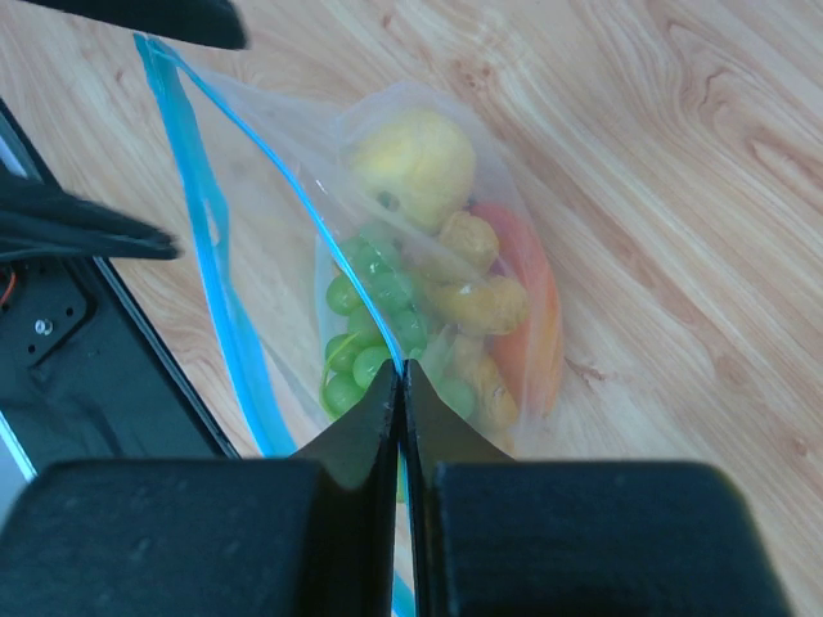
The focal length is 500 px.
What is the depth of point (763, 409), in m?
0.260
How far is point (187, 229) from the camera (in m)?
0.346
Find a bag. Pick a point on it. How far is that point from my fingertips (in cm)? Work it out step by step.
Where the fingertips would meet: pixel (402, 374), depth ~ 14.9 cm
Bag: pixel (313, 247), depth ~ 32.4 cm
Ahead = object depth - fingertip depth = 32.4 - 14.9 = 17.5 cm
Right of the fingertips ~ -5.9 cm
Down from the fingertips ~ -5.9 cm
Total distance = sqrt(ahead**2 + right**2 + down**2) = sqrt(17.5**2 + (-5.9)**2 + (-5.9)**2) = 19.4 cm
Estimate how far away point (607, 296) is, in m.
0.282
